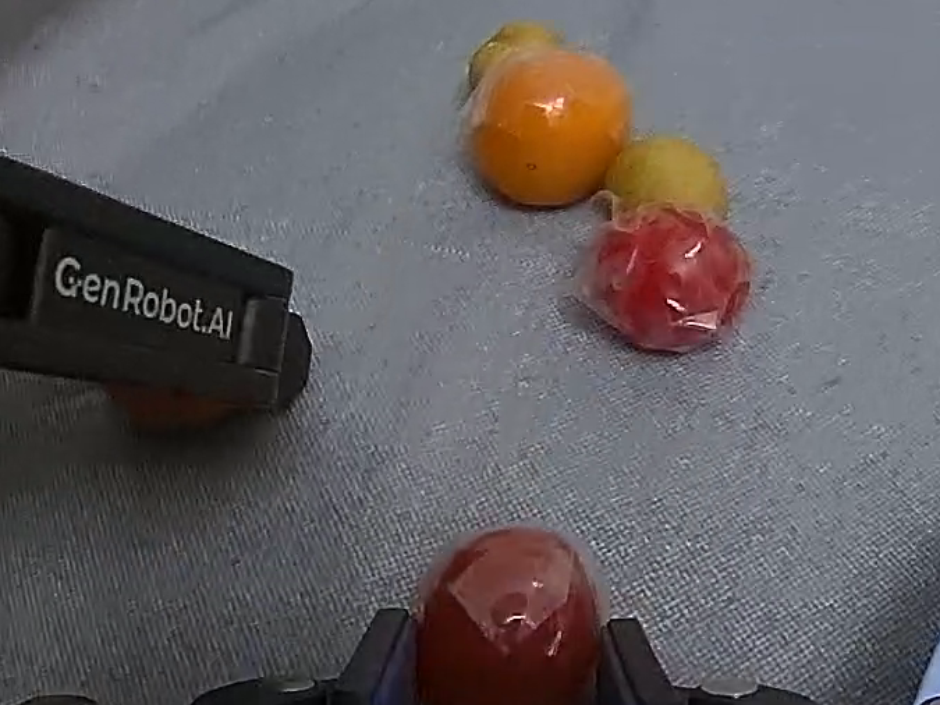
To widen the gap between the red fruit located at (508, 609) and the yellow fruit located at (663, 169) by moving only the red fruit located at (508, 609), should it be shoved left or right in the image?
Left.
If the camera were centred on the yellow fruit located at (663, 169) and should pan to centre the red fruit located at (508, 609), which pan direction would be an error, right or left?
Right.
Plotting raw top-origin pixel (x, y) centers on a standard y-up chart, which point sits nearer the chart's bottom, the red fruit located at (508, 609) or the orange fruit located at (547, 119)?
The orange fruit.
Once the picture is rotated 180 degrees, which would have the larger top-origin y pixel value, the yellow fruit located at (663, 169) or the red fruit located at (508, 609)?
The yellow fruit.
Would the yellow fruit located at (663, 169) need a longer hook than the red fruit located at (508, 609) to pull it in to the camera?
Yes.
